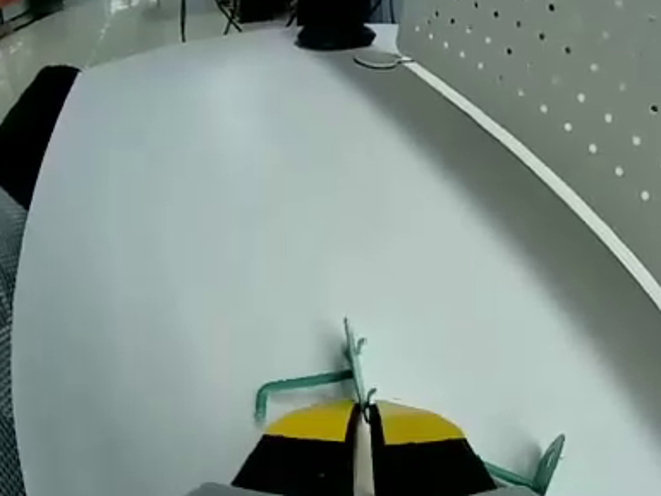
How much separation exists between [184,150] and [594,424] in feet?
0.998

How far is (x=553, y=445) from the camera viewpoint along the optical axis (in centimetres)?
11.3

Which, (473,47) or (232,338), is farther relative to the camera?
(473,47)

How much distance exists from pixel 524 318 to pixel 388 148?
0.503ft

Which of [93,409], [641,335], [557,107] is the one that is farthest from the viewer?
[557,107]

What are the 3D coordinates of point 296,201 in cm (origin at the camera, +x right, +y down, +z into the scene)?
(-2.0, -2.7, 21.3)

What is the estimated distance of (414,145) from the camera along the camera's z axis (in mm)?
263

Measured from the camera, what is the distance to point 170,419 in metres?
0.127

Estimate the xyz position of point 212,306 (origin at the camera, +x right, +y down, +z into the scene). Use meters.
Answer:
(-0.056, 0.028, 0.164)

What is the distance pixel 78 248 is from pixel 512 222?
0.891 feet

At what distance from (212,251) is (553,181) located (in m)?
0.252

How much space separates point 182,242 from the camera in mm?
187

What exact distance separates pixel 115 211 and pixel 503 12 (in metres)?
0.322

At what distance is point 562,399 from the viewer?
0.449 ft

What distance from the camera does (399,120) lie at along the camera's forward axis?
0.939ft

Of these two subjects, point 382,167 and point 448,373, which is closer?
point 448,373

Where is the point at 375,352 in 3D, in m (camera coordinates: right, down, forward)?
(0.019, 0.046, 0.154)

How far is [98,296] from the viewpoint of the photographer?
16.0cm

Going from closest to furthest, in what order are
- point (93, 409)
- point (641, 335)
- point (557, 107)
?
point (93, 409) < point (641, 335) < point (557, 107)

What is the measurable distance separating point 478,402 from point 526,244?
11.0cm

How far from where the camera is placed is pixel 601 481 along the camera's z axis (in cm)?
10.6

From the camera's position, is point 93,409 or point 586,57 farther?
point 586,57

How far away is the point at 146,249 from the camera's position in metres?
0.182
